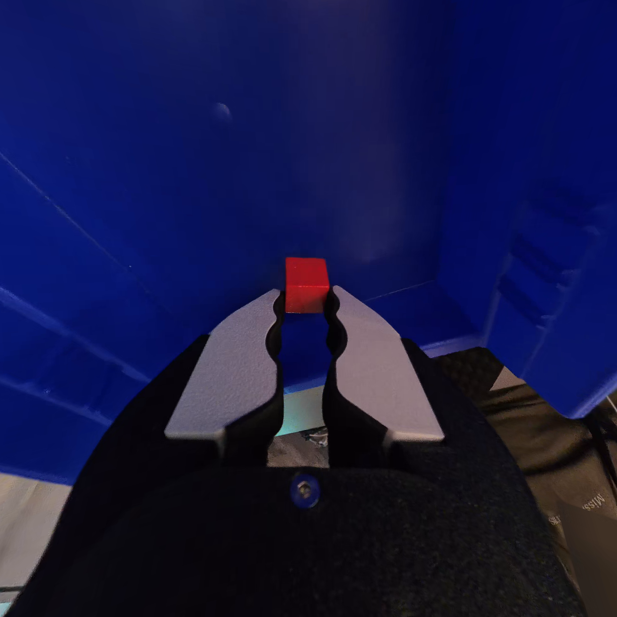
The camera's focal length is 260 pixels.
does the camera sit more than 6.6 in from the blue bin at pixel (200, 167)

No.

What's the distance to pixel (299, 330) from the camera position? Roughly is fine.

Around 0.19 m.

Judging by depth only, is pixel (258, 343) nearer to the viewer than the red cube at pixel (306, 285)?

Yes.

